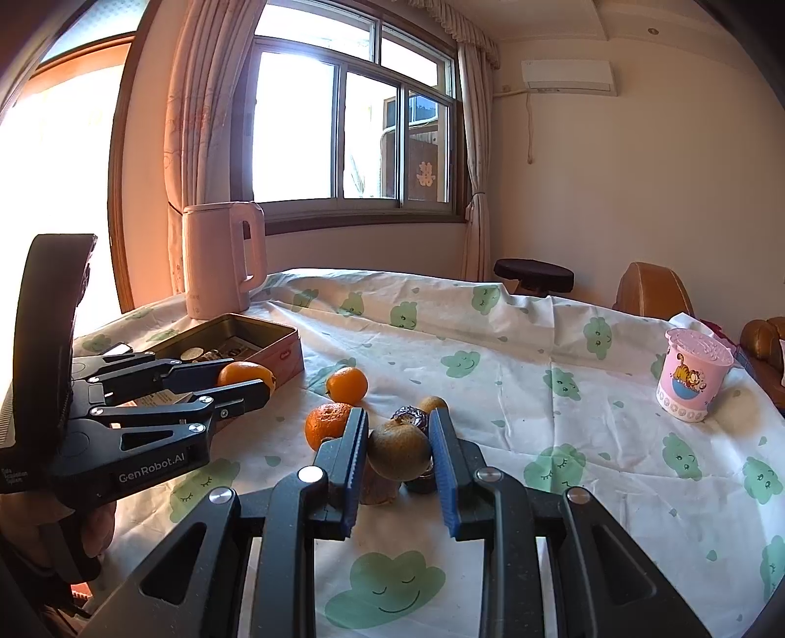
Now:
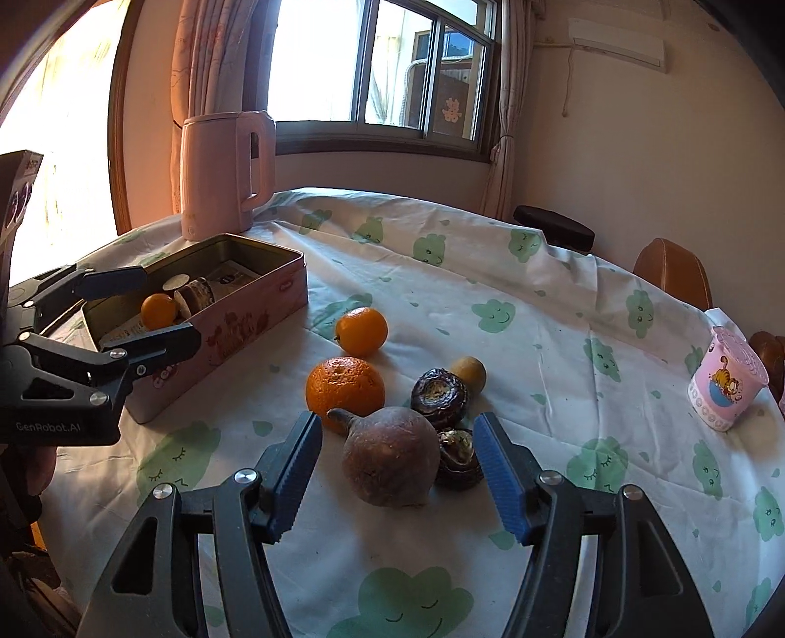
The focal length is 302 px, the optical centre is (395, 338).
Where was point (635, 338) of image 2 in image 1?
[596, 361]
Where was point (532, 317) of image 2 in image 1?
[495, 360]
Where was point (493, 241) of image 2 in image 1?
[458, 300]
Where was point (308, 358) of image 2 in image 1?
[306, 410]
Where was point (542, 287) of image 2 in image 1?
[503, 333]
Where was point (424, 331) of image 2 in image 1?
[399, 383]
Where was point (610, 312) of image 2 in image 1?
[568, 342]
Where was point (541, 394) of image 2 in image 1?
[501, 420]
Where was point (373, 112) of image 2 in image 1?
[352, 186]
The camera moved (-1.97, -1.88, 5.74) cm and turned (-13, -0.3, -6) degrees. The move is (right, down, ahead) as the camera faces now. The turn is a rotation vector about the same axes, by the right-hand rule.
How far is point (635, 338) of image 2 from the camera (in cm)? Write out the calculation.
Same point in image 1: (596, 361)
Lens distortion: too large to triangulate
Depth by eye ≈ 27.6 cm
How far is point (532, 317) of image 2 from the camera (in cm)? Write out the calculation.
Same point in image 1: (495, 360)
Lens distortion: too large to triangulate
Depth by eye ≈ 29.6 cm
